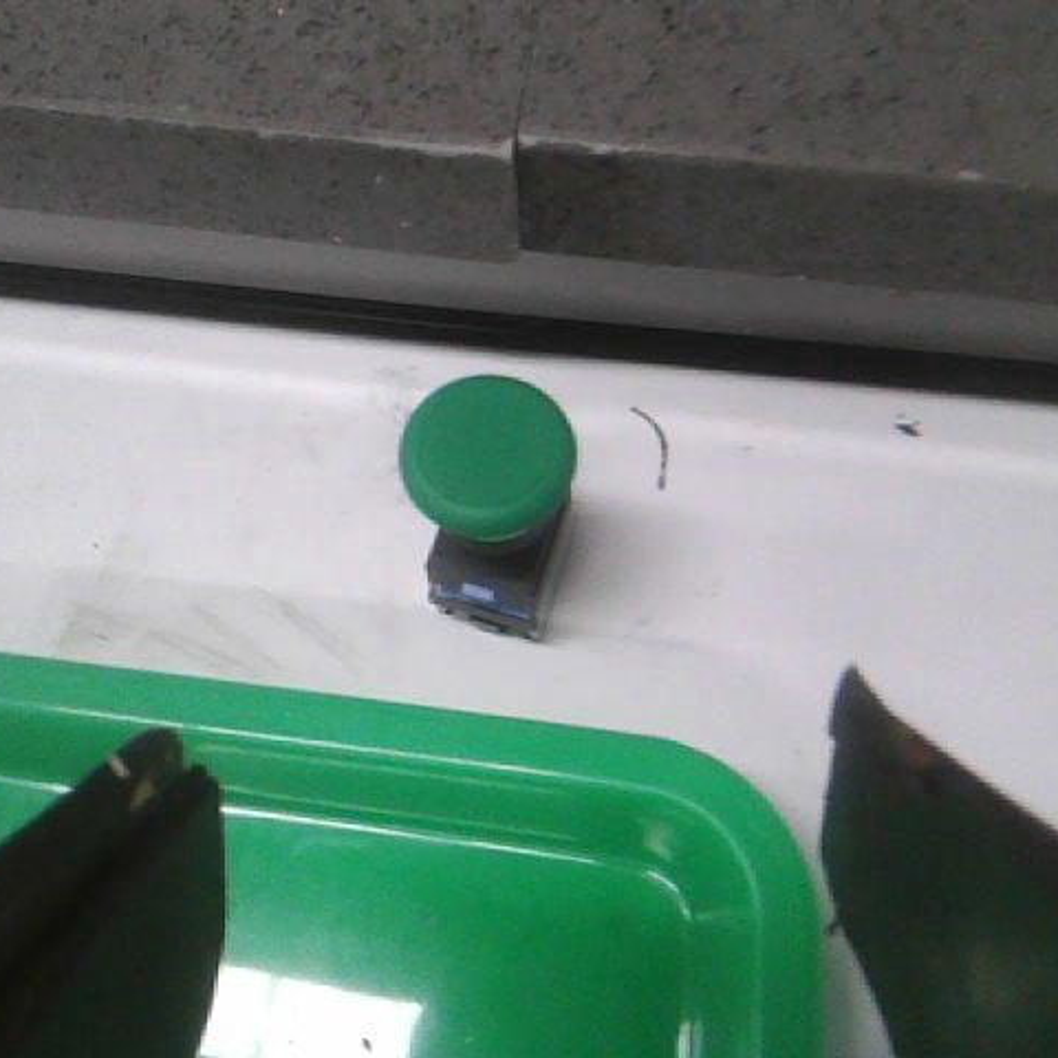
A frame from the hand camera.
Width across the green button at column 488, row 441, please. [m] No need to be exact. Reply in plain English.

The width of the green button at column 488, row 441 is 0.04 m.

